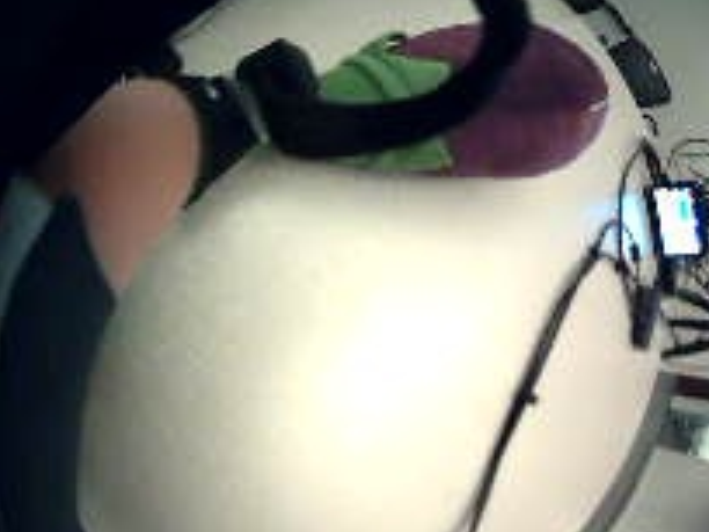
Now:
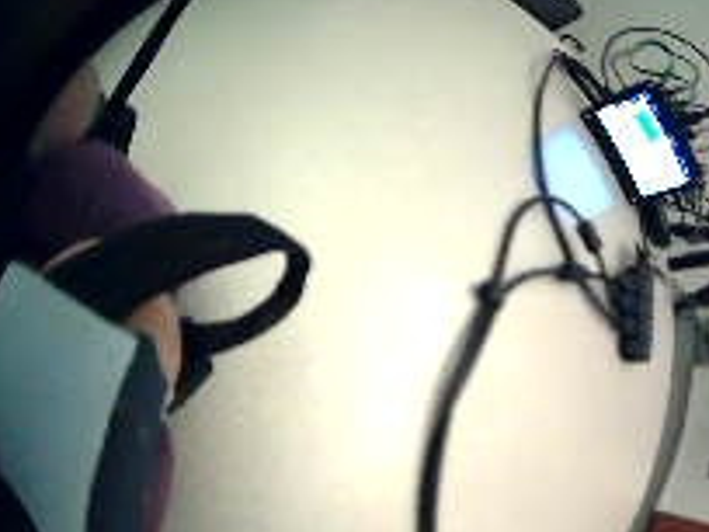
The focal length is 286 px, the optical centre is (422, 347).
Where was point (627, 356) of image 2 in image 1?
[635, 339]
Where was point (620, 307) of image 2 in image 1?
[638, 308]
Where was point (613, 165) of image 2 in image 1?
[653, 226]
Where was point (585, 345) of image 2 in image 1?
[619, 314]
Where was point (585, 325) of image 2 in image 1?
[621, 303]
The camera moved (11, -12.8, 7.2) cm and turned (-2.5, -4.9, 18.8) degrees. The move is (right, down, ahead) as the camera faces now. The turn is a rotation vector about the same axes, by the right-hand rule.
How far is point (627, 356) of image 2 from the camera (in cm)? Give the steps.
Match in image 1: (635, 339)
Lens distortion: too large to triangulate
Depth: about 21.7 cm
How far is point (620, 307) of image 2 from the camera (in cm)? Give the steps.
Match in image 1: (638, 308)
Lens distortion: too large to triangulate
Depth: about 21.3 cm
